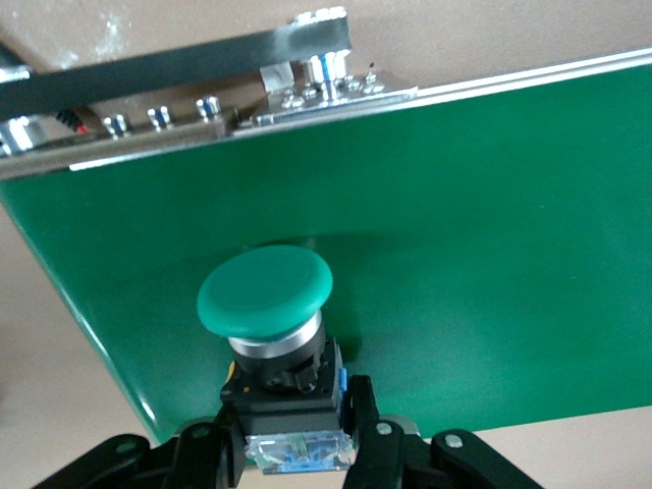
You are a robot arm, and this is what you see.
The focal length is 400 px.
- excess range of the point at column 518, row 388 relative to the point at column 230, row 185: 5 centimeters
